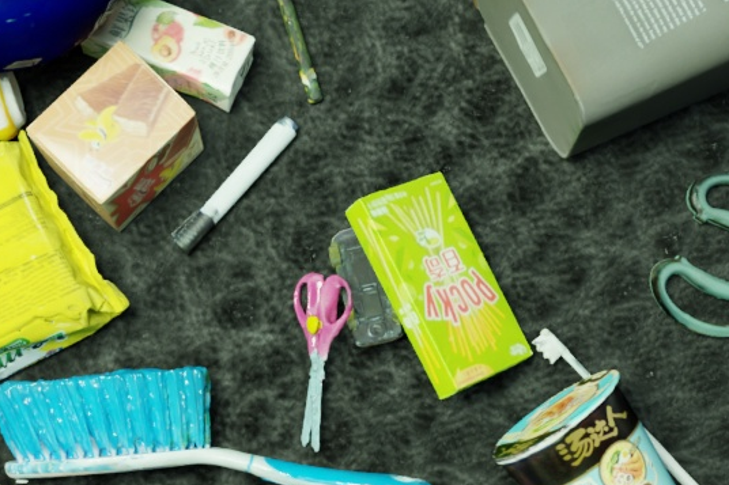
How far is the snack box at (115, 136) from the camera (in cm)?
91.0
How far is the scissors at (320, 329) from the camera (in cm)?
91.6
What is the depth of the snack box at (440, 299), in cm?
91.8
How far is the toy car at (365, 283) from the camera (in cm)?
93.1
